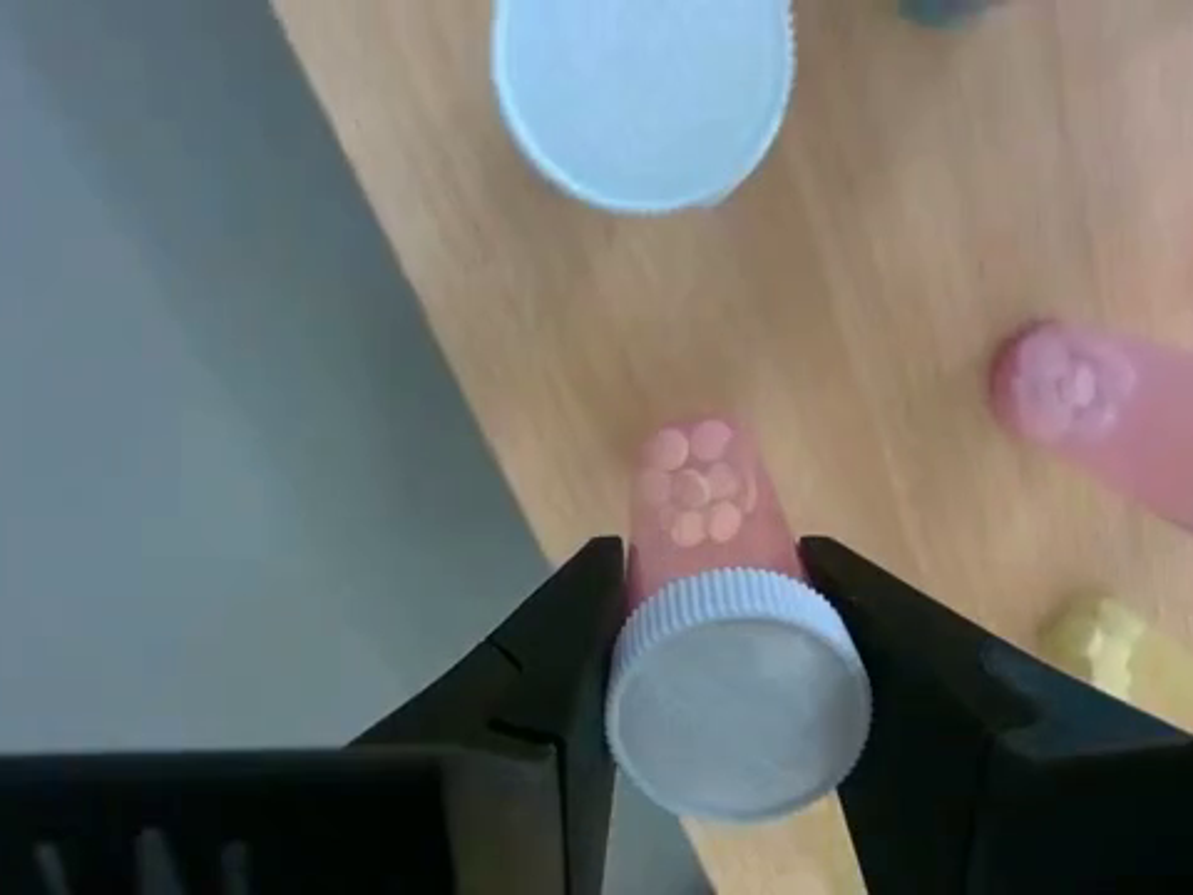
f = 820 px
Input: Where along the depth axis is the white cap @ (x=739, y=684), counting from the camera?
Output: 3.1 inches
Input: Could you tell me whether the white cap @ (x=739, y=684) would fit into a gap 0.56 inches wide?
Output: no
